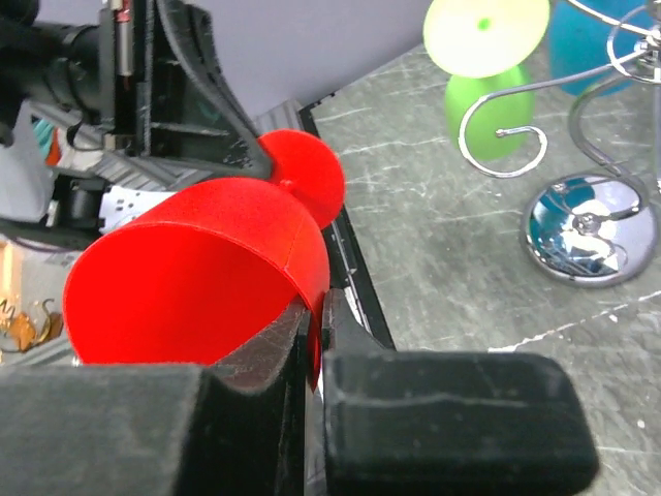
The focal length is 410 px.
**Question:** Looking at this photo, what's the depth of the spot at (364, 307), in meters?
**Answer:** 0.592 m

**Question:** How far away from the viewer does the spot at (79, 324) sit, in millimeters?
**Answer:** 130 mm

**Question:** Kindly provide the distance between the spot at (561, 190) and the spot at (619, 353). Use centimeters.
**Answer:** 20.3 cm

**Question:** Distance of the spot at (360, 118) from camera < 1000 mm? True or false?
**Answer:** True

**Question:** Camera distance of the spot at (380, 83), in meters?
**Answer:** 0.701 m

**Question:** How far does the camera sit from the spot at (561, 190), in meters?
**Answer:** 0.510 m

